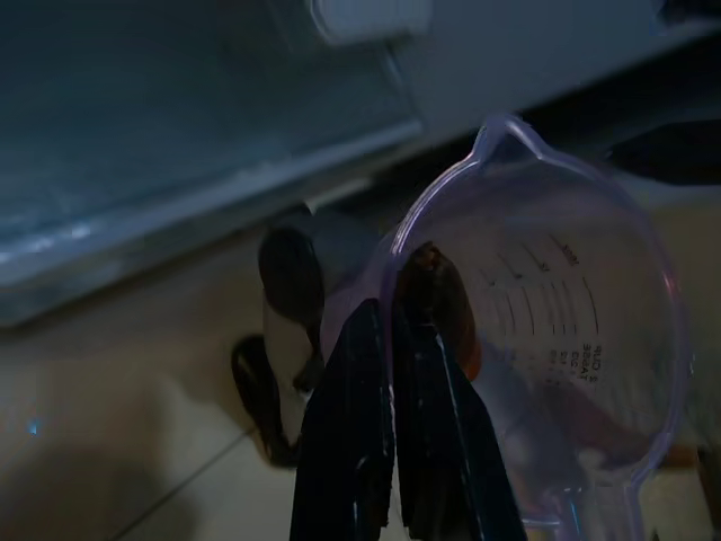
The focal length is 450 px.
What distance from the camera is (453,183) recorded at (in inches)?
4.54

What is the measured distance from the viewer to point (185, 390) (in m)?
0.582

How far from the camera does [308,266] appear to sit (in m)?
0.359

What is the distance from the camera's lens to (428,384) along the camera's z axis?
7.6 centimetres

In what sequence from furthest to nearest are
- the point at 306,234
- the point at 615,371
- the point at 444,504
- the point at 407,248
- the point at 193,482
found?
the point at 193,482 > the point at 306,234 > the point at 615,371 > the point at 407,248 > the point at 444,504

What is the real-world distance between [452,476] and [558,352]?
0.107m

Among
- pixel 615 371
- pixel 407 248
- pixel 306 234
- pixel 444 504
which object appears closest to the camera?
pixel 444 504

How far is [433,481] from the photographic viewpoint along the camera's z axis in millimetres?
67

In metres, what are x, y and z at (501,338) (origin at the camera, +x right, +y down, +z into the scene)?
(0.052, 0.024, 0.165)

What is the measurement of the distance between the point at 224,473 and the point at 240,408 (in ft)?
0.281

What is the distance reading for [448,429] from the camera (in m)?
0.070

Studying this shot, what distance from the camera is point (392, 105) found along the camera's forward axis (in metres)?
0.471

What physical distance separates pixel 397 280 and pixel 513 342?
79 millimetres

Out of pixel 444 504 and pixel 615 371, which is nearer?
pixel 444 504

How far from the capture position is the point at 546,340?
158mm

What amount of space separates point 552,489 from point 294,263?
0.890ft

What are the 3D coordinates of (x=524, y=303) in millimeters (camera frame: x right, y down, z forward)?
(58, 11, 160)

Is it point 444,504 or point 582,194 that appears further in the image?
point 582,194

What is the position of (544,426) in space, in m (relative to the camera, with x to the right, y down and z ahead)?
(0.061, 0.051, 0.148)

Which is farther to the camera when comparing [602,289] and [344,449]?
[602,289]

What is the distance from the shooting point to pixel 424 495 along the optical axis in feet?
0.227

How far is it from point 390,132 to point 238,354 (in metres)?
0.372
